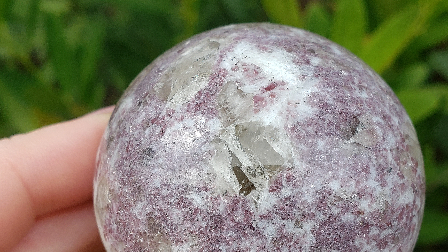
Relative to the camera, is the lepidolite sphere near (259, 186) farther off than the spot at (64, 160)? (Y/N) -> N
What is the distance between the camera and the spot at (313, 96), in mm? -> ~125 mm
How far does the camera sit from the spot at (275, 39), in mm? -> ~134 mm
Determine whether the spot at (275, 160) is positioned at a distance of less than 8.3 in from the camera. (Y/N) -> Y
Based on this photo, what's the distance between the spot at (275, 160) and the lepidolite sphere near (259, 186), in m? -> ~0.005 m
